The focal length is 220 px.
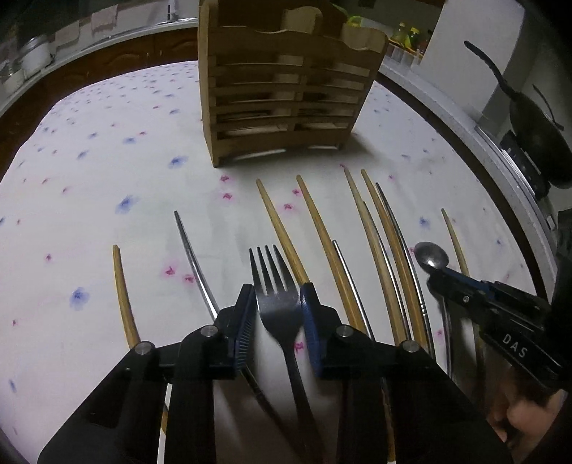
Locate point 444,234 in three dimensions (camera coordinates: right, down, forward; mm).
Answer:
(166, 2, 190)

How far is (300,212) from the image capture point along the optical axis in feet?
0.545

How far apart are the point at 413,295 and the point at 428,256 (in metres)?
0.041

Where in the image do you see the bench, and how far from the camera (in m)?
(106, 177), 0.148 m

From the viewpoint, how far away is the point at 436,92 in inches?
18.81

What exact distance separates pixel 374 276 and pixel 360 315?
0.033 meters

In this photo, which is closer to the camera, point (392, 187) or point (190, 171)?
point (190, 171)

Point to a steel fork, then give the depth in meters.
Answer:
(279, 309), 0.114 meters

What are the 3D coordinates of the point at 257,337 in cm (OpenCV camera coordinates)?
(-1.6, 5.9, 11.3)

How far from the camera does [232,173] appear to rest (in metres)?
0.175

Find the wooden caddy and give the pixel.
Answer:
(286, 97)

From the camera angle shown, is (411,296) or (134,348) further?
(411,296)

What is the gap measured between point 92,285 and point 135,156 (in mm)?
127

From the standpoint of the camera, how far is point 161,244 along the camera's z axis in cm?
13.0

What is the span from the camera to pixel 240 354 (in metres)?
0.074

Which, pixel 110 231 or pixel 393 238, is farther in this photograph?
pixel 393 238

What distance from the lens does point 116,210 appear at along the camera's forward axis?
0.439 feet

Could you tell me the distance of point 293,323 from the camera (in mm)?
113

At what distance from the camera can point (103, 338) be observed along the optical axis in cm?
8.8
